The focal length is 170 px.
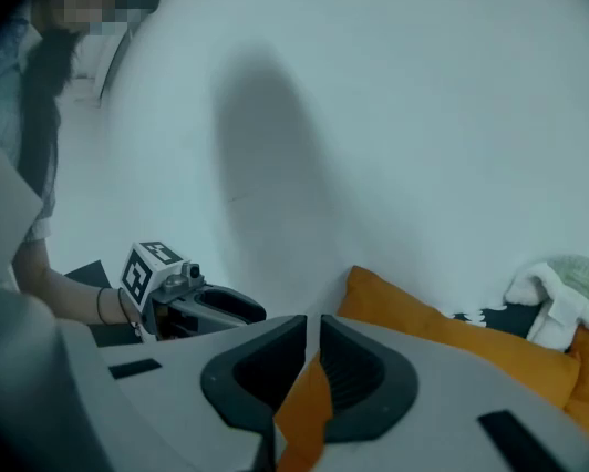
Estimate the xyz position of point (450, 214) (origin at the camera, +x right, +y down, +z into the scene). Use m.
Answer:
(0.284, -0.040, 0.230)

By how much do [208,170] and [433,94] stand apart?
1.815ft

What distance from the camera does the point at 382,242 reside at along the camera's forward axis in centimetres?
30.6

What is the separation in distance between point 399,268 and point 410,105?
319 mm

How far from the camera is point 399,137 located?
23.5cm

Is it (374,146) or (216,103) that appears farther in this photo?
(216,103)

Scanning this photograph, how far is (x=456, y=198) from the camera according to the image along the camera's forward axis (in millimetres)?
216

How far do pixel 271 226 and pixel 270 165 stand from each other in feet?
0.46

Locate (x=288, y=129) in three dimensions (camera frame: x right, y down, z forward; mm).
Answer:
(-17, -223, 316)

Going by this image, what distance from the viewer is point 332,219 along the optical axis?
1.109ft

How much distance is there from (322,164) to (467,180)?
0.915ft

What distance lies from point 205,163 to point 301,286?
436mm

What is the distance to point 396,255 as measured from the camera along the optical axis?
0.986ft

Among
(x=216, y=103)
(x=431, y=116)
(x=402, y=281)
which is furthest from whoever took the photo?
(x=216, y=103)

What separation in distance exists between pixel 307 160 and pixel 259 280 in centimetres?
34.9

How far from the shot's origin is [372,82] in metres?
0.22

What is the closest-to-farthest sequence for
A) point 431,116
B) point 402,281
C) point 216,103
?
point 431,116
point 402,281
point 216,103

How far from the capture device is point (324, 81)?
253 mm

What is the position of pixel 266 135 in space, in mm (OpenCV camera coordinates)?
(-67, -221, 341)

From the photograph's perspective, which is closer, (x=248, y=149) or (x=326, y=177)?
(x=326, y=177)

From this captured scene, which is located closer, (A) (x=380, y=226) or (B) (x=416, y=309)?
(B) (x=416, y=309)

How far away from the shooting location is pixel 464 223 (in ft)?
0.72

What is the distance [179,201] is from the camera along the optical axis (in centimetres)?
54.3
